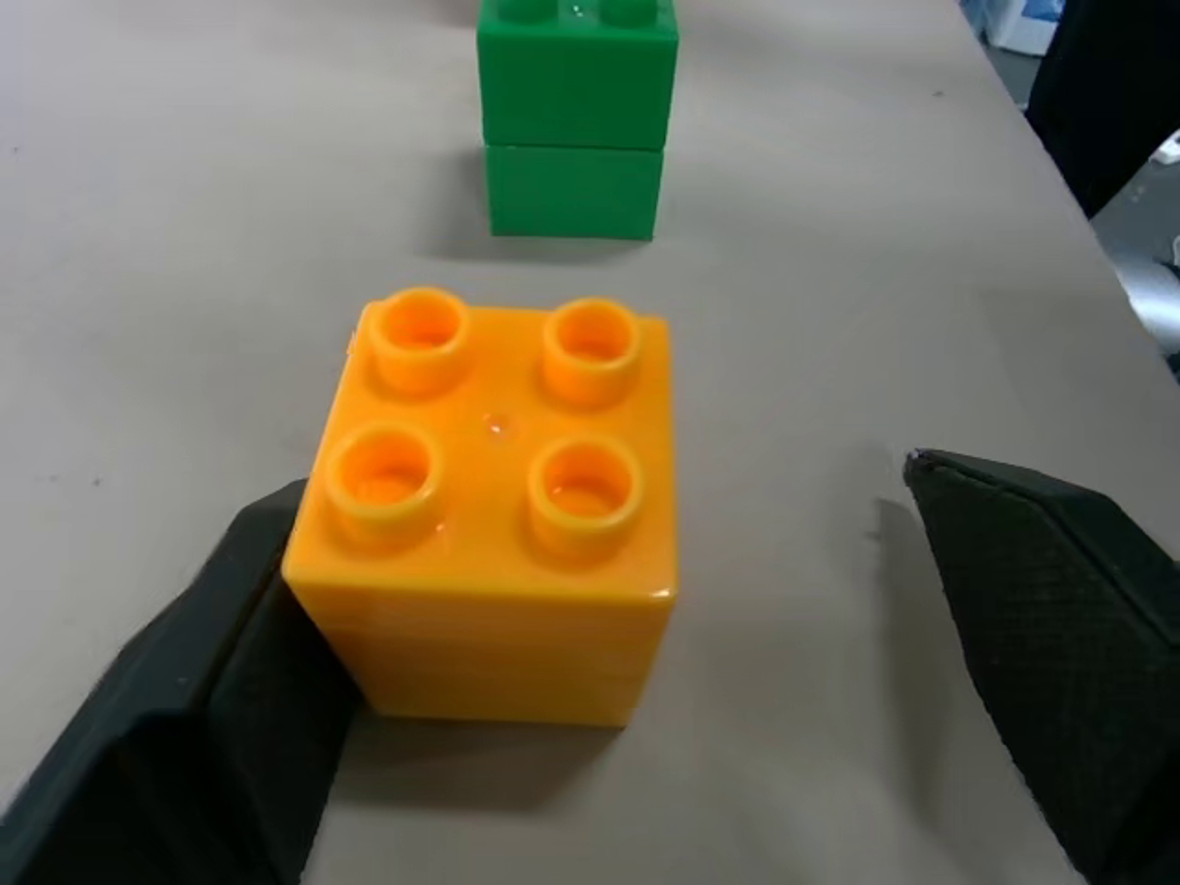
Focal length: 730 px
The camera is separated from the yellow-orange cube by 63 mm.
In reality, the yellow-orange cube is 33 mm wide.
